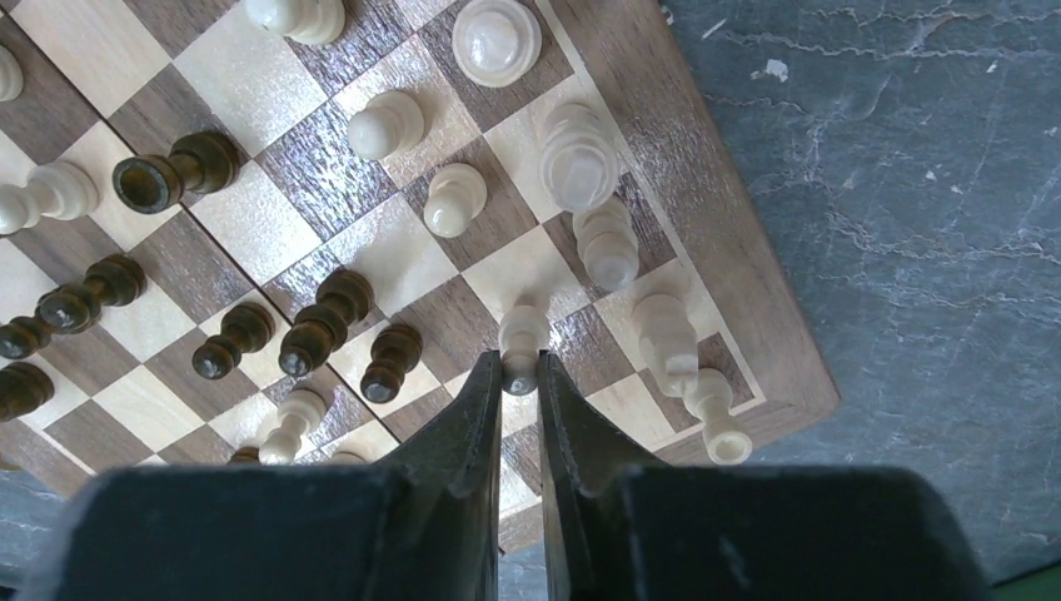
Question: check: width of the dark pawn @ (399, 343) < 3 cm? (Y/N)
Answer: Y.

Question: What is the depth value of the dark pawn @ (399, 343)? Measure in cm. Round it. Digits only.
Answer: 17

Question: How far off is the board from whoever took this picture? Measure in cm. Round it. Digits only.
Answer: 15

